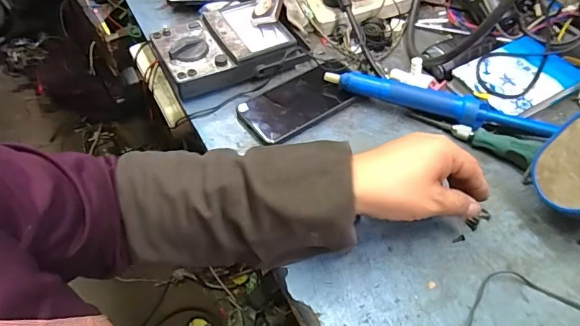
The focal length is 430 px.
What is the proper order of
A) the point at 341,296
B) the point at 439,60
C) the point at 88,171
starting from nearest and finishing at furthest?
the point at 88,171, the point at 341,296, the point at 439,60

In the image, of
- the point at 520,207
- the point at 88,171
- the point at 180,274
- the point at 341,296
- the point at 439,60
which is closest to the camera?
the point at 88,171

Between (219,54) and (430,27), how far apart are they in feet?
1.102

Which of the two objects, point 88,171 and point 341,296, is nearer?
point 88,171

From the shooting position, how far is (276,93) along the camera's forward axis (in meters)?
0.546

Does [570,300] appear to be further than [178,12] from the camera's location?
No

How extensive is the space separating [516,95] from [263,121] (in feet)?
1.022

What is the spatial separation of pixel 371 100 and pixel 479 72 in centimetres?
14.6

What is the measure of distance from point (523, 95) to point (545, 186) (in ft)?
0.516

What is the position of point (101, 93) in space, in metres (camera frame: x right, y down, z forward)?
(-0.678, -0.249, 1.543)

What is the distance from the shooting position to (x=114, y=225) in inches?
14.43

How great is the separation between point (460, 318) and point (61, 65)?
1.651 meters

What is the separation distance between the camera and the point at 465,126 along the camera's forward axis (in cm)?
50.2

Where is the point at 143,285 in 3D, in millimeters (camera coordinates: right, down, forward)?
(-421, 351, 1228)

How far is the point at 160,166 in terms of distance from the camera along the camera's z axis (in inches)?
14.88

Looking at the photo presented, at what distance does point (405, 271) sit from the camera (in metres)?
0.409

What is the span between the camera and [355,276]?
405mm

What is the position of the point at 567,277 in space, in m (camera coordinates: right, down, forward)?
(0.263, 0.109, 0.405)

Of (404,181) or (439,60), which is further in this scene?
(439,60)

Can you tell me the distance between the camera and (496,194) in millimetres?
462

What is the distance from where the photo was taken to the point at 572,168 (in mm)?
391

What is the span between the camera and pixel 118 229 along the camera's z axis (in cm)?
37.1

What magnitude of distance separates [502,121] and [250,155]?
30.9 centimetres
